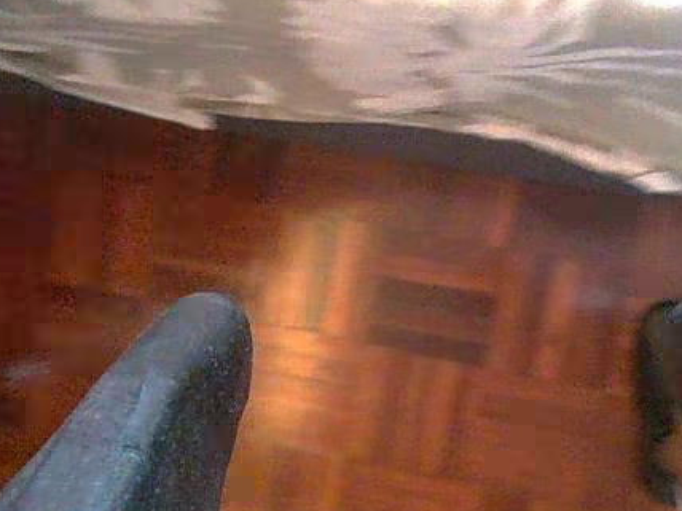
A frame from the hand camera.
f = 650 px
From point <458, 440> to the reddish parquet floor at <408, 395> it is 3 in.
As for point <247, 507> and point <593, 317>, the farther away is point <247, 507>.
Comparing point <139, 457> with point <458, 440>, the nearer to the camera is point <139, 457>.
The Euclidean distance from point <593, 317> to point <180, 403> measures 25 in.
The direct distance between point <139, 457> and point <475, 242> works out to 25 in.
